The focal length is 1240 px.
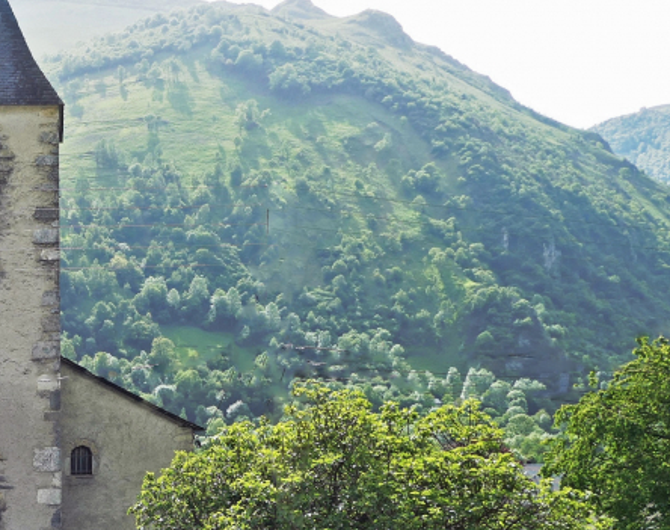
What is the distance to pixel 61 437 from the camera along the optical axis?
2573 centimetres

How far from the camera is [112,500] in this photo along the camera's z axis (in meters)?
26.3

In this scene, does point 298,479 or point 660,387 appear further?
point 660,387

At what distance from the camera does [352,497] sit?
68.0 ft

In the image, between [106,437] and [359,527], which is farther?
[106,437]

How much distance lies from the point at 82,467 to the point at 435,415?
8534 millimetres

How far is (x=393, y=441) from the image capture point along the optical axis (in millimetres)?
21721

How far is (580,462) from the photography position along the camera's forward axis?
127 feet

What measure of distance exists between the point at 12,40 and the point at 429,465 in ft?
43.3

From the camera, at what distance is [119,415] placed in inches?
1052

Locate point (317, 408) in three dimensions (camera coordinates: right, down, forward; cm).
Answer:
(-31, 254, 2191)

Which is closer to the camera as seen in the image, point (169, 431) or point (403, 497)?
point (403, 497)

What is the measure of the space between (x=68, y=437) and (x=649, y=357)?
18818 millimetres

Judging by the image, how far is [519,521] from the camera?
21081 millimetres

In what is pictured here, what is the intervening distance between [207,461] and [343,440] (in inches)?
114

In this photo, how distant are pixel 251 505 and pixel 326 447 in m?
1.68

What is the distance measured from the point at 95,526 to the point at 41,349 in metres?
4.05

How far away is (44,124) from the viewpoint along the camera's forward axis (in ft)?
85.7

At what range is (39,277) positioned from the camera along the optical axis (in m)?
25.5

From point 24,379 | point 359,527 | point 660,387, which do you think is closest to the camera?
point 359,527

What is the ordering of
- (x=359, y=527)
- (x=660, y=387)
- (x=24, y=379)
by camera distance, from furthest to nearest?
(x=660, y=387)
(x=24, y=379)
(x=359, y=527)

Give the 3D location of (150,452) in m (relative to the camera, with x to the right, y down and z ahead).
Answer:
(-4.02, 4.07, 26.65)

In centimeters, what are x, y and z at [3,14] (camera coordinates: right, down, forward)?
(-732, -554, 2737)
